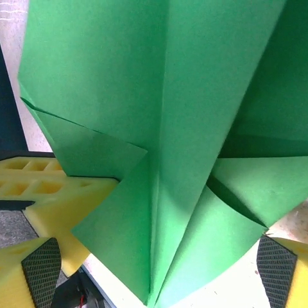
TCP correction for the paper plane at (x=167, y=128) (centimetres; count left and down as positive): (0, -4)
